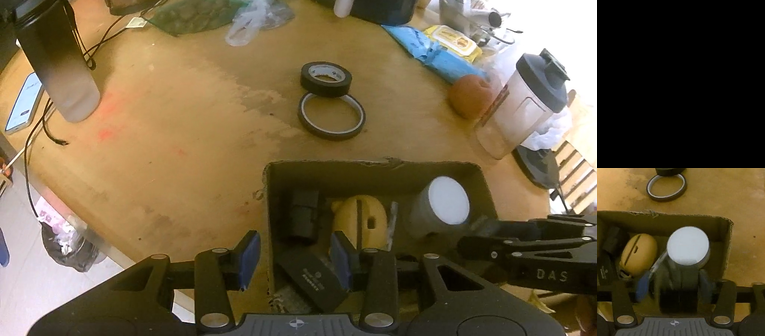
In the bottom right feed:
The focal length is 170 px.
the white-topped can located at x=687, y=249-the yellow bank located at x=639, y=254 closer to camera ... The white-topped can
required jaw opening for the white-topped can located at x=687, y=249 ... 5.3 cm
